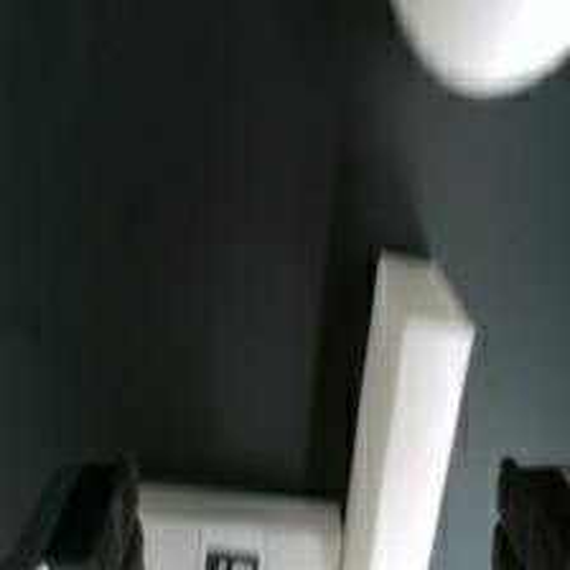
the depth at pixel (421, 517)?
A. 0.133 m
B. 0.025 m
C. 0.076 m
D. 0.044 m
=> A
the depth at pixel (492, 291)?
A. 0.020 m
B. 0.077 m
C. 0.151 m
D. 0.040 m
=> C
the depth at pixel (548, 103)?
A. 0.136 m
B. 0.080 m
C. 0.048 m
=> A
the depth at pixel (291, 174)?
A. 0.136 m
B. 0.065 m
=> A
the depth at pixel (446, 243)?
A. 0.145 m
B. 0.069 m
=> A
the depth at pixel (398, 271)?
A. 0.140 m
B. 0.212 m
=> A
